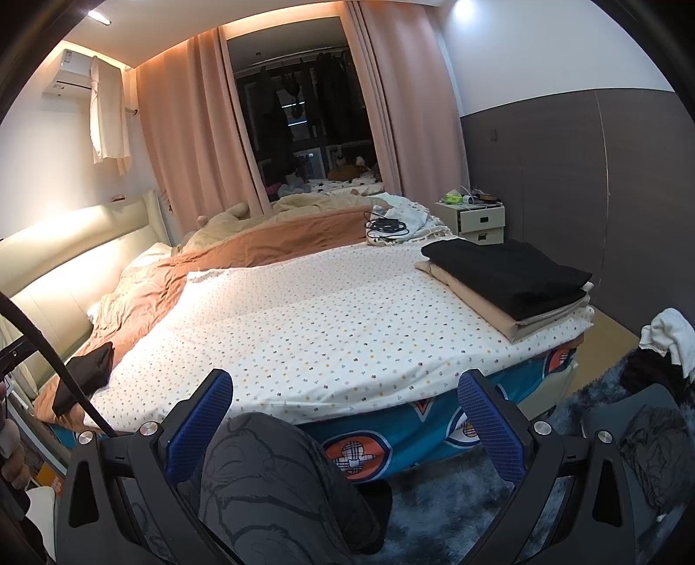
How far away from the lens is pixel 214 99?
1.04 metres

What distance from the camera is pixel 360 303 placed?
49.1 cm

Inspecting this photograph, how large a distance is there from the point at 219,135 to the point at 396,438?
1.50 m

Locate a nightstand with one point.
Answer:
(476, 220)

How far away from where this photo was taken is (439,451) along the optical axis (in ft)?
1.23

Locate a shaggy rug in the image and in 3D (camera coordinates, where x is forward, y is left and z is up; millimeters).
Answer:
(456, 500), at (370, -213, -405)

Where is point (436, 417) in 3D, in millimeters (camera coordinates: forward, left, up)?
(349, -132, -187)

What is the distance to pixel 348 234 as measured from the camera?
88.9 centimetres

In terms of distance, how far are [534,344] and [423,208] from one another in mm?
701

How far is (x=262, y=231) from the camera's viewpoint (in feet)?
2.88

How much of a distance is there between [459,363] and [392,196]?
921 mm

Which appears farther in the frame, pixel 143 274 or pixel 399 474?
pixel 143 274

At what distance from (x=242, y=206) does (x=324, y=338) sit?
1.12m

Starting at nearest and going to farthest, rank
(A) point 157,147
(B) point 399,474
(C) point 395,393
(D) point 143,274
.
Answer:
(C) point 395,393 → (B) point 399,474 → (D) point 143,274 → (A) point 157,147

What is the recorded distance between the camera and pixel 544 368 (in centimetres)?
35.6

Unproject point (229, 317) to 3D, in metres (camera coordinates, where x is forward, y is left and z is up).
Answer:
(0.529, 0.247, -0.059)

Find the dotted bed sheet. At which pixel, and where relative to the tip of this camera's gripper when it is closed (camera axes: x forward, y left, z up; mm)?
[313, 326], offset (318, 56, -25)

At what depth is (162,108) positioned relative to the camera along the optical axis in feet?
3.34

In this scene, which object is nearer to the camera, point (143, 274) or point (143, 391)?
point (143, 391)

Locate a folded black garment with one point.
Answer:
(85, 376)

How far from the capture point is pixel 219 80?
39.56 inches
